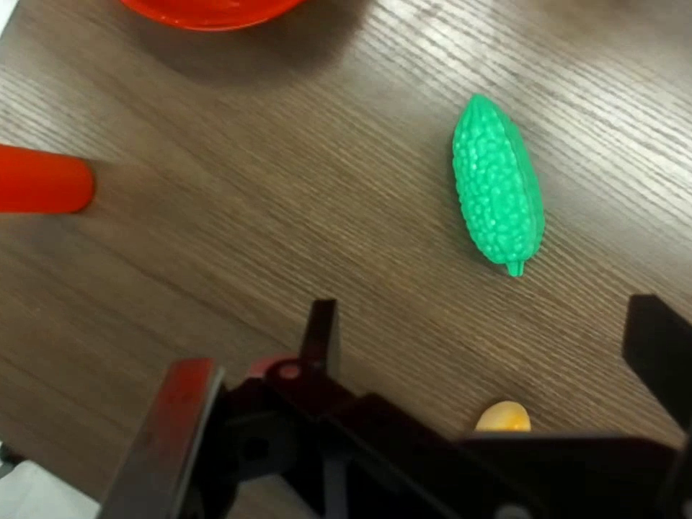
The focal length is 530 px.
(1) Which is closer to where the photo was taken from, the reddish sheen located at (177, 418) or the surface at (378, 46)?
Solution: The reddish sheen located at (177, 418)
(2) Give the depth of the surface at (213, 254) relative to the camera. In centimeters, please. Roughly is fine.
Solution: ~34 centimeters
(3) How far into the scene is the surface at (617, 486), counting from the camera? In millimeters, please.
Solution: ~82 millimeters
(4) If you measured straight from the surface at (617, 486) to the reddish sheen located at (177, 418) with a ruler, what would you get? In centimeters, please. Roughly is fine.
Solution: ~8 centimeters
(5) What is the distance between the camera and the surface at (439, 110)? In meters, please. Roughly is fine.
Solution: ~0.31 meters
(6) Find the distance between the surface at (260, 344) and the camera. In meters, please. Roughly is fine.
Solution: ~0.34 meters
